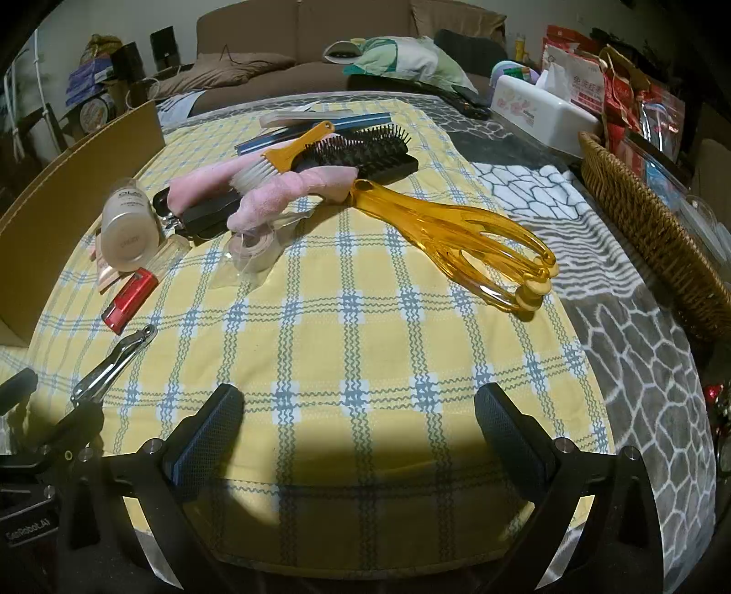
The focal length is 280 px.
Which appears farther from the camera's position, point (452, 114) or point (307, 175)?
point (452, 114)

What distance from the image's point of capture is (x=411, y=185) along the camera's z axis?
0.672 feet

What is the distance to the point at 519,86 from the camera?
0.881 feet

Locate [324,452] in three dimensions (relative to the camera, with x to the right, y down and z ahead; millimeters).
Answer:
(-13, 56, 94)

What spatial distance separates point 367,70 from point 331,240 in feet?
2.864

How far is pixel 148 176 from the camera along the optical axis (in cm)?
25.7

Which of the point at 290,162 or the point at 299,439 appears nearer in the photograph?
the point at 299,439

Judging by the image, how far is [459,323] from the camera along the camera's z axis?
0.130m

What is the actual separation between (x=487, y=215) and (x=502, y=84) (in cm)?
37.5

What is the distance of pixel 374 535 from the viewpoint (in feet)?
0.245

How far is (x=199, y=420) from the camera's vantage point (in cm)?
7.8

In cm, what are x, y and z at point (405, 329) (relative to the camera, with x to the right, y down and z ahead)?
(2.1, 1.2, 12.9)

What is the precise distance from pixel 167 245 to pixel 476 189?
9.68 inches

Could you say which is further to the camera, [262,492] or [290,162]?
[290,162]

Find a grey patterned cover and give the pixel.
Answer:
(640, 389)

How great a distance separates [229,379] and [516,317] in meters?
0.144

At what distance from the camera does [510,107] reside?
11.99 inches

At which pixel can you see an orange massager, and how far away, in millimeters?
(452, 229), 149 millimeters

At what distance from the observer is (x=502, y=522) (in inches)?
2.87
